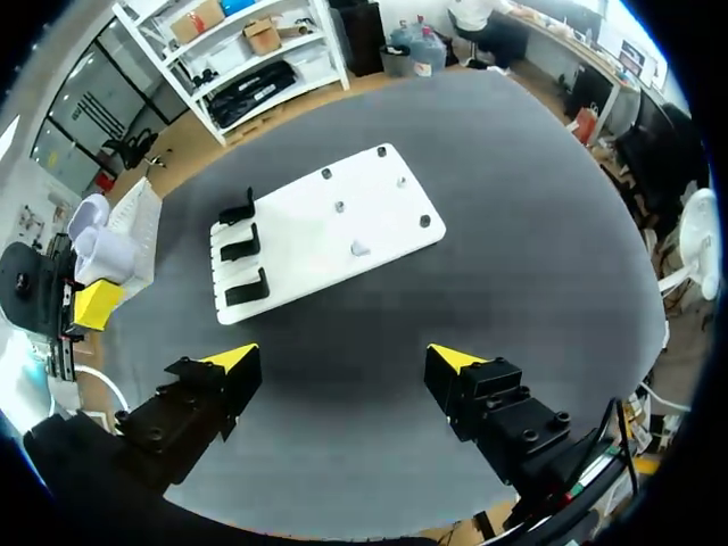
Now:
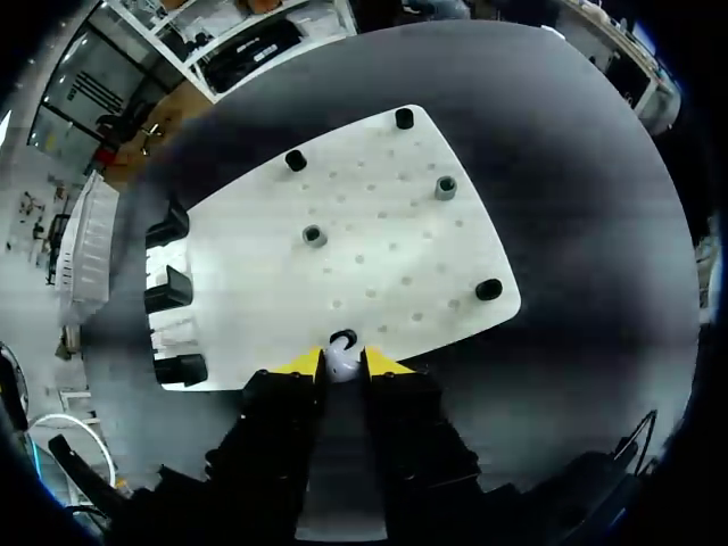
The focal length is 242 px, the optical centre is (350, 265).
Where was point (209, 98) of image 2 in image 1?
[213, 132]
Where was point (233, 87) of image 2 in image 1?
[235, 123]
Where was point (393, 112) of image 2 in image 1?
[375, 148]
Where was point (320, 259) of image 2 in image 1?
[344, 217]
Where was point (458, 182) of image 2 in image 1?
[410, 180]
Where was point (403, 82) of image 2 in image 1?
[382, 130]
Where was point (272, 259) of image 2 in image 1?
[316, 222]
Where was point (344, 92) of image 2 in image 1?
[348, 137]
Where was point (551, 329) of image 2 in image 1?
[471, 244]
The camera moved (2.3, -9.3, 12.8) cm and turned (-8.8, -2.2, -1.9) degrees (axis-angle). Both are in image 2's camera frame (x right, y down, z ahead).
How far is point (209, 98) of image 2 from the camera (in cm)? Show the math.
Match in image 1: (213, 132)
Lens distortion: too large to triangulate
Depth by eye ≈ 125.6 cm
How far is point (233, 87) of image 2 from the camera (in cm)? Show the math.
Match in image 1: (235, 123)
Lens distortion: too large to triangulate
Depth by eye ≈ 125.0 cm
